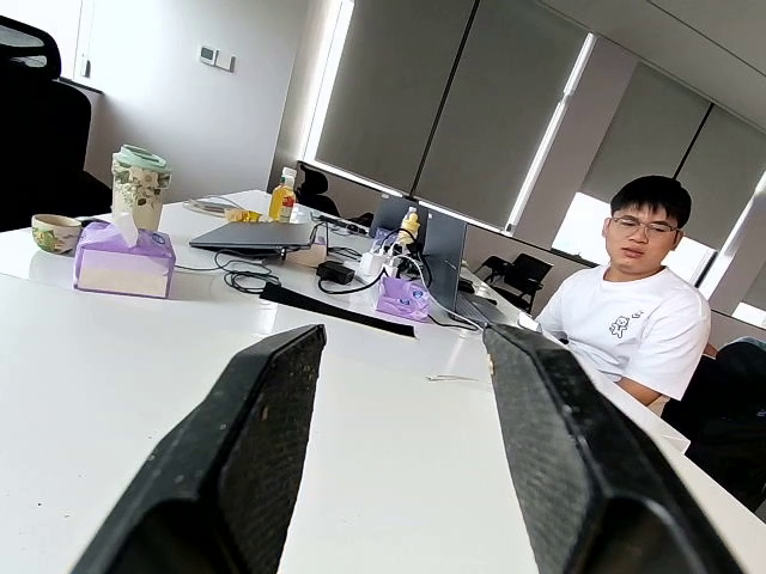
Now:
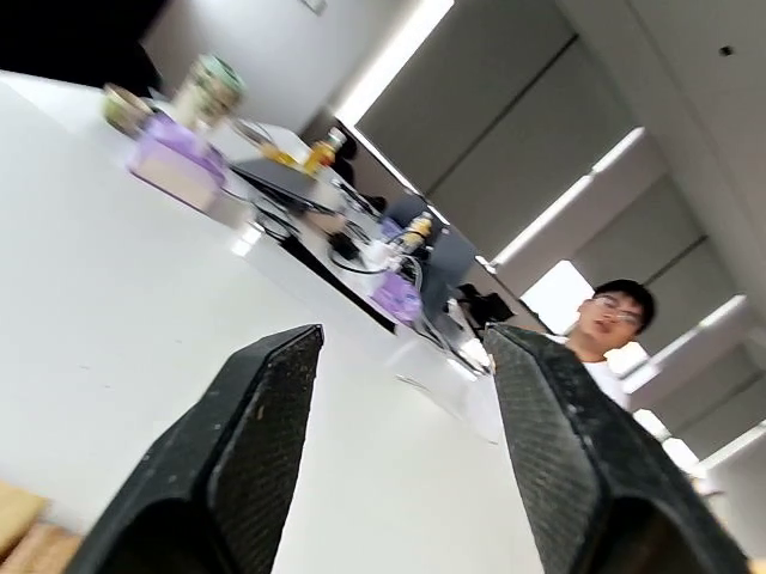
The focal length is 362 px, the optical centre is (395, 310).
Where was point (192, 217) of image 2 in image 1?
[156, 307]
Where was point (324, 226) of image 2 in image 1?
[308, 262]
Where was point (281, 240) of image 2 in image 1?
[260, 293]
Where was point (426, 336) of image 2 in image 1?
[453, 325]
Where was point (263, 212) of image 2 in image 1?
[236, 273]
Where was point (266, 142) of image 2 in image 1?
[229, 209]
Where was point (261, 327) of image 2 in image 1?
hidden
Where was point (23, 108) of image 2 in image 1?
out of view
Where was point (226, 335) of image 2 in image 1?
hidden
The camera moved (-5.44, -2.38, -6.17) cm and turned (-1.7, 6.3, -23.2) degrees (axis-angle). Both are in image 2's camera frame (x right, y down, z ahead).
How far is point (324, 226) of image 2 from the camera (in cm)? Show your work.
In image 1: (308, 262)
Lens distortion: small
Corrected for the turn = (308, 262) rotated by (1.7, -6.3, 23.2) degrees = (295, 210)
Disparity in x = 295 - 324 = -29 px
Pixels from centre = 295 - 395 = -100 px
Depth = (focal length * move right - pixels from centre * move ahead) / disparity = (362 * (-5.44) - (-100) * (-6.17)) / (-29) = (-1969.28 - 617) / (-29) = -2586.28 / (-29) = 89.2 cm
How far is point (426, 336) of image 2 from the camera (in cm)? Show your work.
In image 1: (453, 325)
Lens distortion: small
Corrected for the turn = (453, 325) rotated by (1.7, -6.3, 23.2) degrees = (405, 328)
Disparity in x = 405 - 426 = -21 px
Pixels from centre = 405 - 395 = 10 px
Depth = (focal length * move right - pixels from centre * move ahead) / disparity = (362 * (-5.44) - 10 * (-6.17)) / (-21) = (-1969.28 - (-61.7)) / (-21) = -1907.58 / (-21) = 90.8 cm
